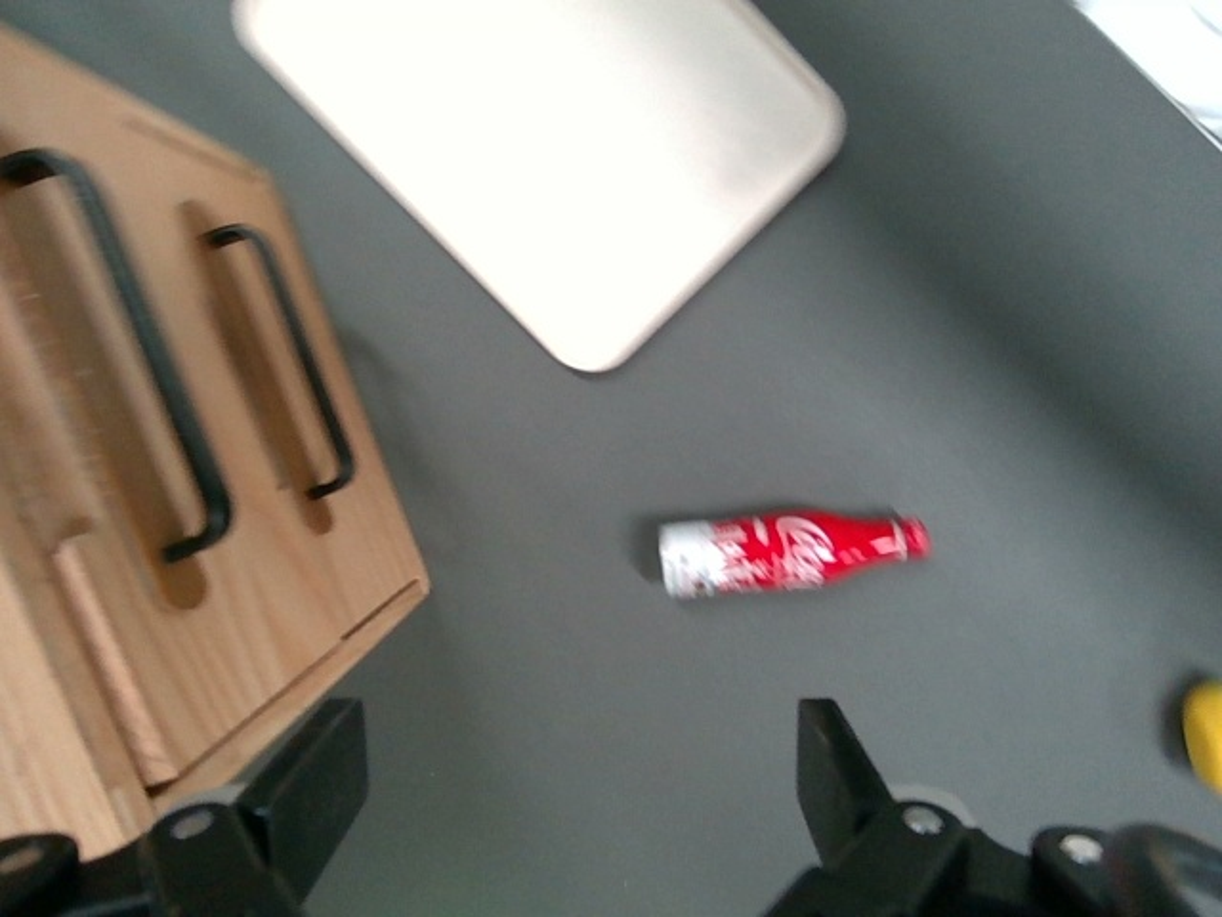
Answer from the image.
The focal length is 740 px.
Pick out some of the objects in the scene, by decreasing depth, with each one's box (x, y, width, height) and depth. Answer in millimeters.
- white rectangular tray: [233, 0, 611, 371]; 539 mm
- red soda bottle: [659, 510, 273, 88]; 520 mm
- wooden drawer box: [0, 31, 428, 821]; 298 mm

